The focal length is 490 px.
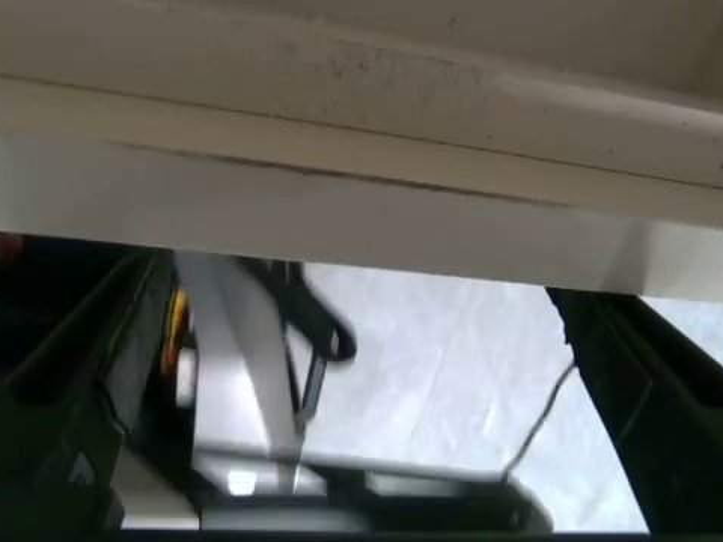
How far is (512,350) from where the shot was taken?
879 millimetres

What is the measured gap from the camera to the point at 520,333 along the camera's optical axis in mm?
865

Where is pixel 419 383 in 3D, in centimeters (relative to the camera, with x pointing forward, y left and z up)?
(87.3, -9.9, -19.6)

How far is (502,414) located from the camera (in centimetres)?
94.9

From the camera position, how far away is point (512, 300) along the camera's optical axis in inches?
32.80

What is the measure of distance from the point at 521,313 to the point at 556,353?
123 millimetres

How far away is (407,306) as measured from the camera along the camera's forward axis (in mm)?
793

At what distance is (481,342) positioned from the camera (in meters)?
0.858

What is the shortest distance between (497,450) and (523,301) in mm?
343

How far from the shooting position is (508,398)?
0.931 m

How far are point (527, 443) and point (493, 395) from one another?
16.0 cm

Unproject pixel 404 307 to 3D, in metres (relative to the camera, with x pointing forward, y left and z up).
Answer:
(0.793, -0.067, -0.059)

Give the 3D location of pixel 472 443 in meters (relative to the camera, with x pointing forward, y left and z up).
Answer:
(0.968, -0.211, -0.333)

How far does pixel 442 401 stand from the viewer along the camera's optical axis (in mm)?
904

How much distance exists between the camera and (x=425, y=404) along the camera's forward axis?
0.898 meters
